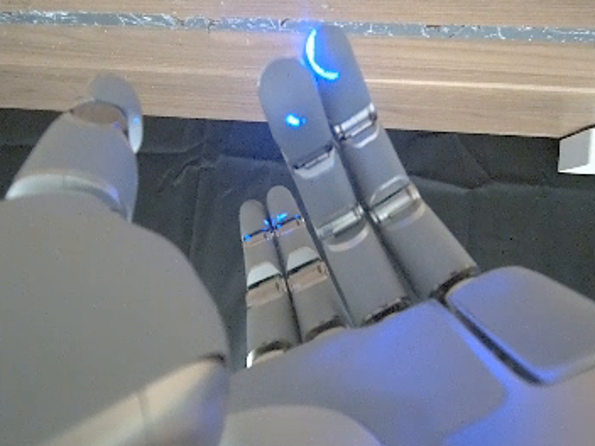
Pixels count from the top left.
**Find the distance between the point at (x=235, y=274) and the camera. Use inches. Digits only.**
21

**Distance of the point at (x=119, y=66) from the lens, in inches? Digits only.**
16

**What's the distance to the point at (x=5, y=4) from the camera position, in inches? Digits only.**
12

**What's the depth of the point at (x=433, y=137) in this frame, in inches? Digits only.**
21

**Find which of the point at (x=379, y=179) and the point at (x=244, y=168) lies farther from the camera.**
point at (x=244, y=168)

**What's the distance between the point at (x=235, y=274) and the point at (x=244, y=168), in inches? Digits only.**
6

**Give me the range from the camera to the point at (x=570, y=237). Use inches. Digits only.**
20

